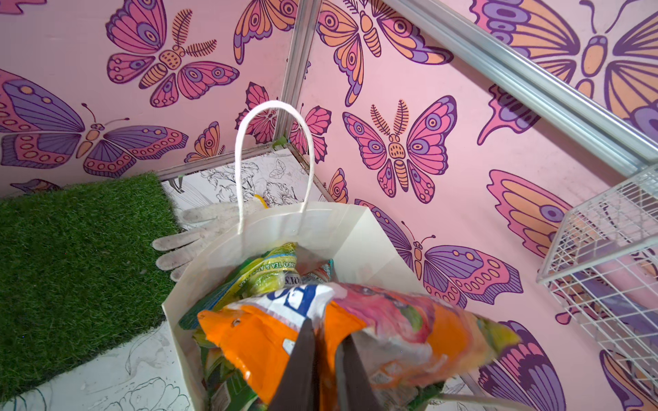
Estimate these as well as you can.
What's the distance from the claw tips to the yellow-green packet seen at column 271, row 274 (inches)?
6.0 in.
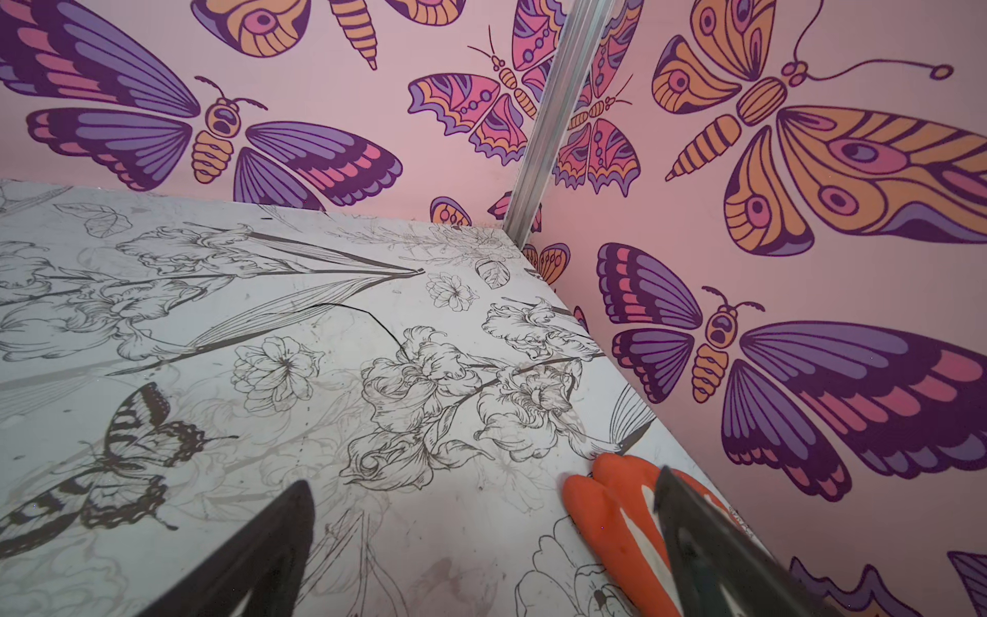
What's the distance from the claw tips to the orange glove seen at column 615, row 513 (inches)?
5.8 in.
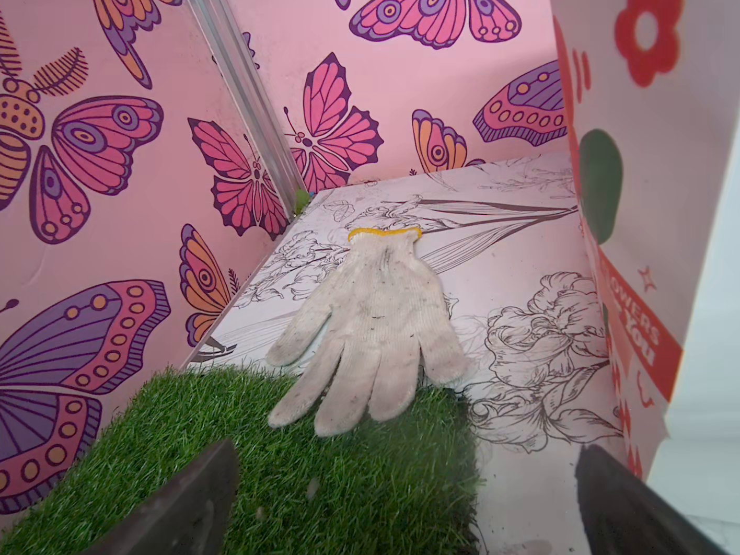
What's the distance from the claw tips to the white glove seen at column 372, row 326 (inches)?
7.0 in.
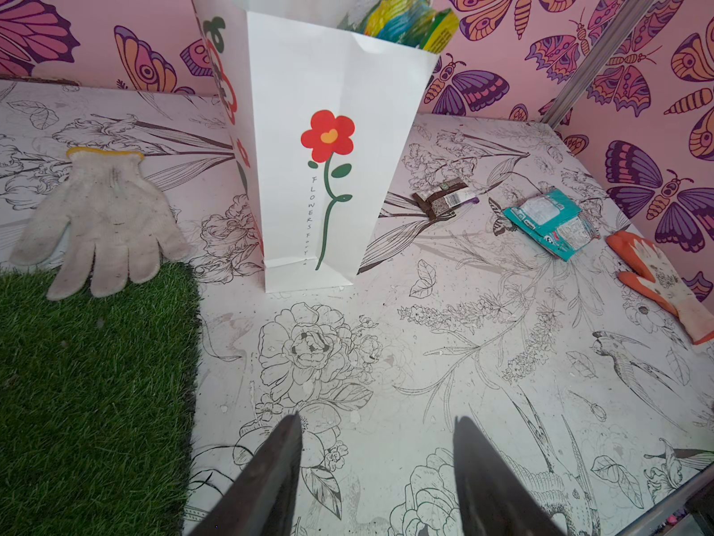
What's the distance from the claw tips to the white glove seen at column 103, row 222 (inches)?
16.0 in.
